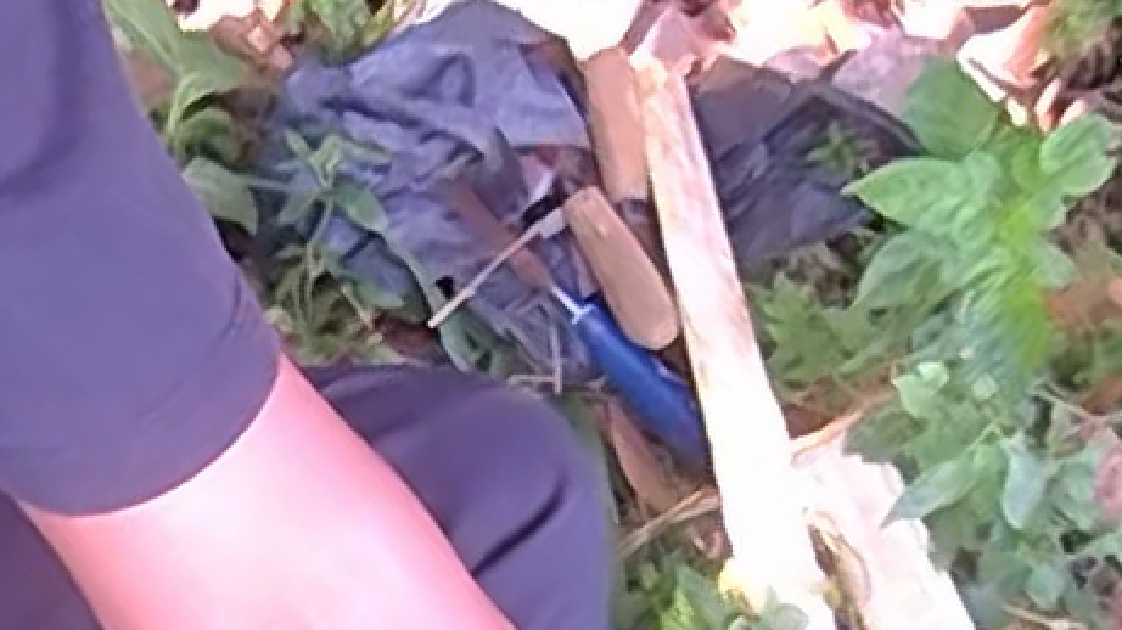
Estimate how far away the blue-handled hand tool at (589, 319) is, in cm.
72.2
